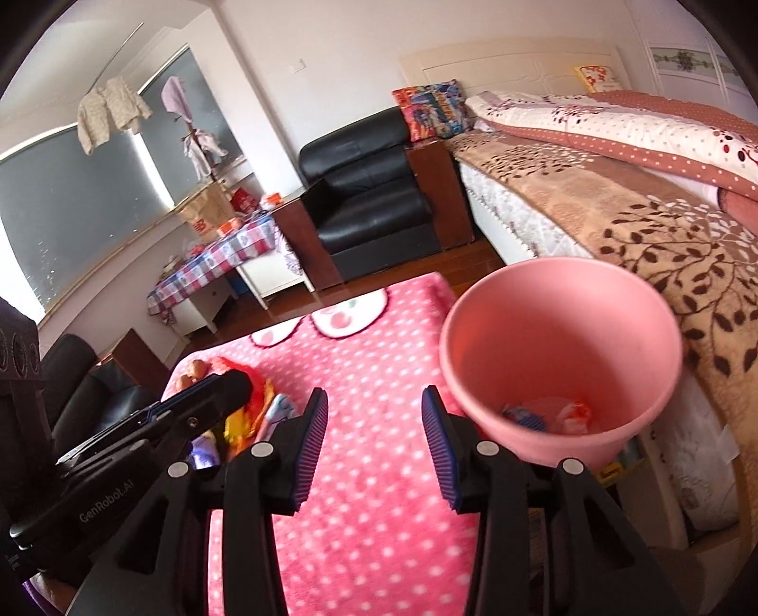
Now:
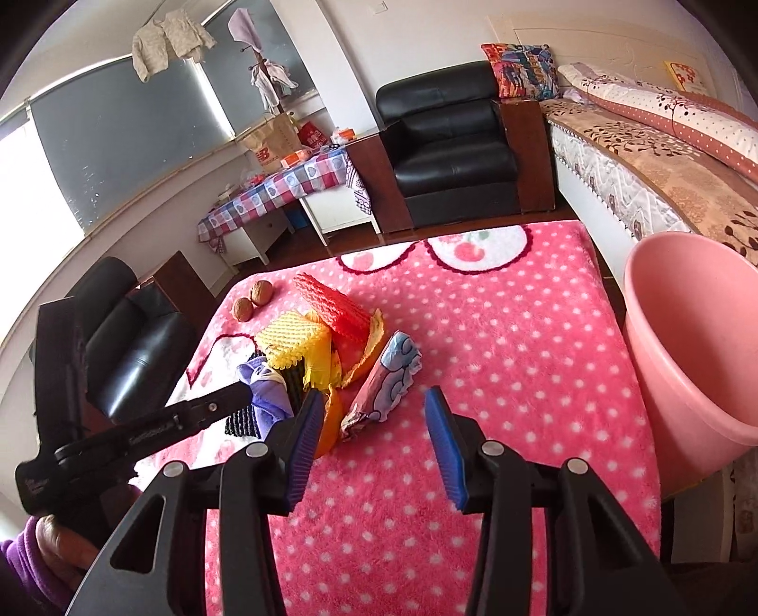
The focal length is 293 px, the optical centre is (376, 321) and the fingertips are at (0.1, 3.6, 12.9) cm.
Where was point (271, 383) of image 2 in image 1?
[203, 437]
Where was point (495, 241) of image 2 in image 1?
[360, 307]
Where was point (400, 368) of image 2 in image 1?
[281, 419]
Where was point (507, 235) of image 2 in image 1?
[371, 300]
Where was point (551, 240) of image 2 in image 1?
[405, 297]
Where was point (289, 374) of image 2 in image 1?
[216, 431]
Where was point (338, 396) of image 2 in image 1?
[245, 444]
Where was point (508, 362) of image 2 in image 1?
[356, 406]
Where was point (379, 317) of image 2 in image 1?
[269, 385]
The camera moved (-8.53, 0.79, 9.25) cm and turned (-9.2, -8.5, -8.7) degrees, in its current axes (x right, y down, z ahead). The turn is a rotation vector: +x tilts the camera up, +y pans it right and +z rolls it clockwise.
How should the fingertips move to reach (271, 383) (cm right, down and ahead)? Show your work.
Same point in image 1: (203, 437)
Lens distortion: too large to triangulate
Depth by eye ≈ 22.6 cm
Right of the camera ≈ -8.7 cm
Down from the camera ≈ 5.1 cm
Offset = (right, down, depth) - fingertips = (-8.7, 5.1, 22.6) - (0.1, 3.6, 12.9) = (-8.8, 1.5, 9.7) cm
Between the fingers? no
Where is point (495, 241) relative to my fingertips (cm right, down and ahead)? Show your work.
Same point in image 1: (360, 307)
Lens distortion: too large to triangulate
Depth by eye ≈ 29.3 cm
Right of the camera ≈ 13.0 cm
Down from the camera ≈ -8.8 cm
Offset = (right, down, depth) - fingertips = (13.0, -8.8, 29.3) - (0.1, 3.6, 12.9) = (12.9, -12.4, 16.4) cm
Between the fingers? no
